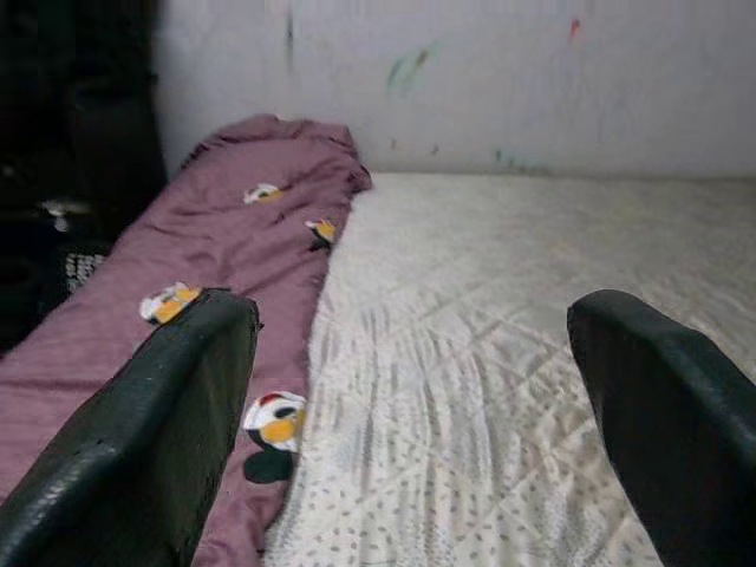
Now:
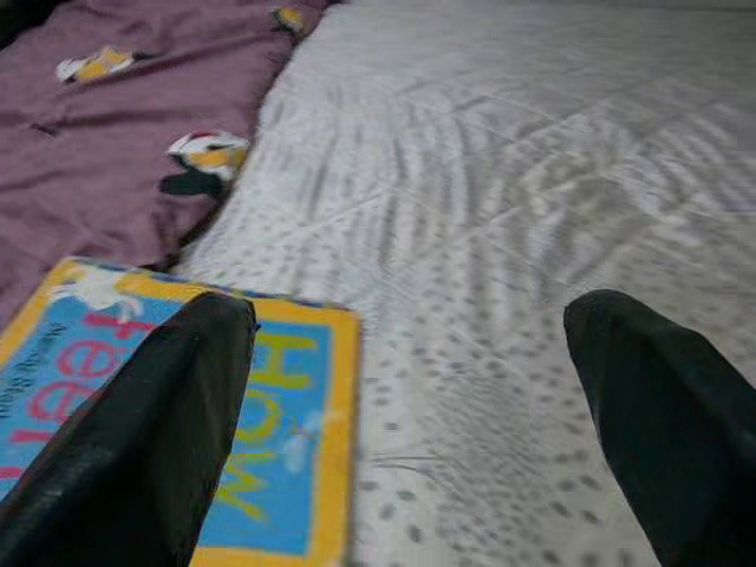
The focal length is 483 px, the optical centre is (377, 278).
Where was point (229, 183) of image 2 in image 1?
[296, 454]
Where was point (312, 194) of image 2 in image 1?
[363, 460]
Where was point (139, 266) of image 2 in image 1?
out of view
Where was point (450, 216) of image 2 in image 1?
[479, 486]
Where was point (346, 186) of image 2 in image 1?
[390, 448]
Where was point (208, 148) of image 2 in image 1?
[276, 416]
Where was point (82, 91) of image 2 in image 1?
hidden
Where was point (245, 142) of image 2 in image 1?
[303, 400]
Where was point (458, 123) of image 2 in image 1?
[477, 359]
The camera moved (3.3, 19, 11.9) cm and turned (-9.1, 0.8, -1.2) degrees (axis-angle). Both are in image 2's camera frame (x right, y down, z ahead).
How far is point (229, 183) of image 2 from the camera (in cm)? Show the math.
In image 1: (296, 454)
Lens distortion: small
Corrected for the turn = (296, 454) rotated by (9.1, -0.8, 1.2) degrees = (290, 370)
Disparity in y = 370 - 183 = 187 px
Pixels from centre = 370 - 278 = 92 px
Depth = (focal length * move down - pixels from centre * move ahead) / disparity = (483 * 19 - 92 * 11.9) / 187 = (9177 - 1094.8) / 187 = 8082.2 / 187 = 43.2 cm
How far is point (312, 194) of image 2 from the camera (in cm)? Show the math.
In image 1: (363, 460)
Lens distortion: small
Corrected for the turn = (363, 460) rotated by (9.1, -0.8, 1.2) degrees = (354, 376)
Disparity in y = 376 - 194 = 182 px
Pixels from centre = 376 - 278 = 98 px
Depth = (focal length * move down - pixels from centre * move ahead) / disparity = (483 * 19 - 98 * 11.9) / 182 = (9177 - 1166.2) / 182 = 8010.8 / 182 = 44.0 cm
